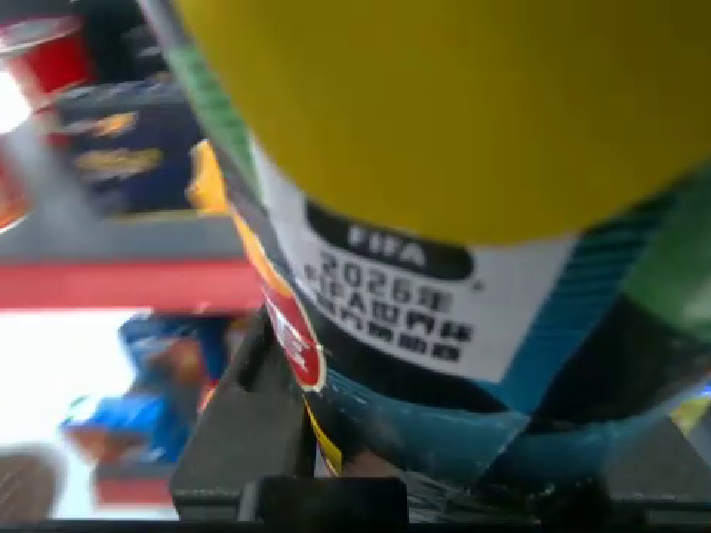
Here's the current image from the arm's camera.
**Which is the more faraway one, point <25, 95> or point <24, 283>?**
I'd go with point <25, 95>.

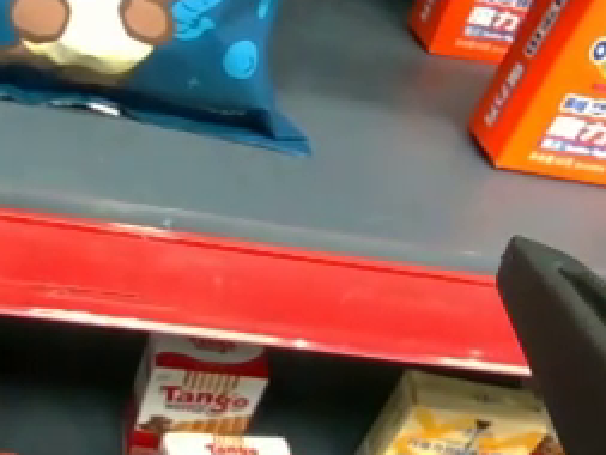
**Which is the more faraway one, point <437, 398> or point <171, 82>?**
I'd go with point <437, 398>.

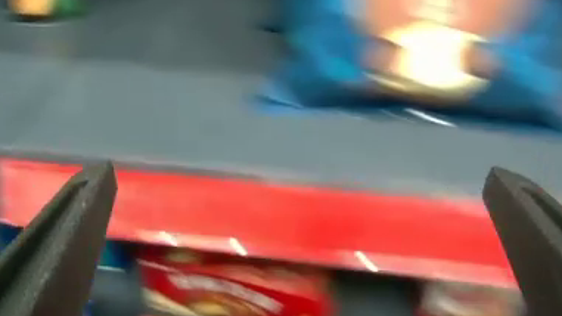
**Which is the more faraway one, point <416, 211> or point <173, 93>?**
I'd go with point <173, 93>.

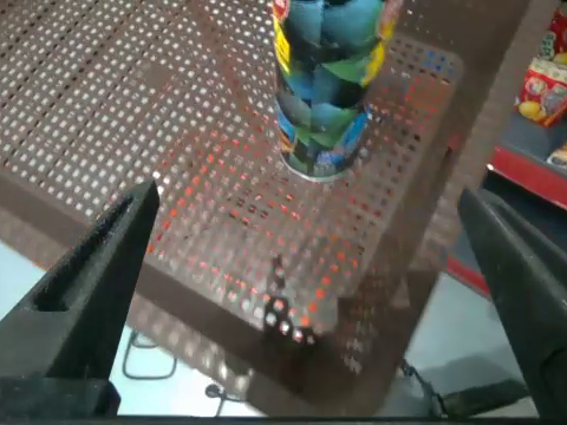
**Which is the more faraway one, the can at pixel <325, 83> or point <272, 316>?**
I'd go with point <272, 316>.

